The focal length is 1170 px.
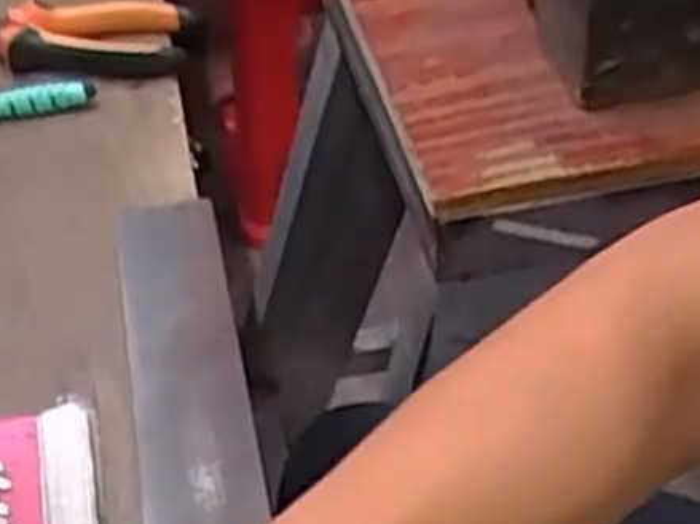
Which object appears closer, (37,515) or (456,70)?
(37,515)

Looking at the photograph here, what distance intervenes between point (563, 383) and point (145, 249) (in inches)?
9.16

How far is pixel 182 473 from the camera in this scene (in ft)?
1.543

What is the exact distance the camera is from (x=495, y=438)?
0.395m

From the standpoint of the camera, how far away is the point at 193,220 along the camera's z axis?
0.577 m

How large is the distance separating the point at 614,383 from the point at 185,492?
0.546ft

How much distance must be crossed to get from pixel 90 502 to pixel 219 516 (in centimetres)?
5.1

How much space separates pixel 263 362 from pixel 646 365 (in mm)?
733

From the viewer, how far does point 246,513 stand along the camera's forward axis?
18.16 inches

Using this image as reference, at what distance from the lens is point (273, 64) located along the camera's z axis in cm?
149.8

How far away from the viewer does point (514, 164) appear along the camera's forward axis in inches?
25.70

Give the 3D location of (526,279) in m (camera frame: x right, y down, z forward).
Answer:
(0.094, 0.009, 0.685)

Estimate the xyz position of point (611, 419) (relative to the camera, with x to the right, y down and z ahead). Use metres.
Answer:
(0.080, 0.050, 0.406)

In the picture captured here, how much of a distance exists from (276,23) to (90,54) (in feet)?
2.649

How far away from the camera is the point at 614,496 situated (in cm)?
40.9

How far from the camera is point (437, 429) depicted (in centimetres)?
40.0

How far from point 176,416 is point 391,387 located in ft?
0.890

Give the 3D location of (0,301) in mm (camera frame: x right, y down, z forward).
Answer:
(-166, 20, 544)

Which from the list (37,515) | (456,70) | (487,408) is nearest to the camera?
(487,408)

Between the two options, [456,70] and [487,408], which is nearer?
[487,408]

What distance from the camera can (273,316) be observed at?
1086 millimetres

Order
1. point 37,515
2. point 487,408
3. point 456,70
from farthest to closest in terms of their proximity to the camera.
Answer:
point 456,70 > point 37,515 > point 487,408
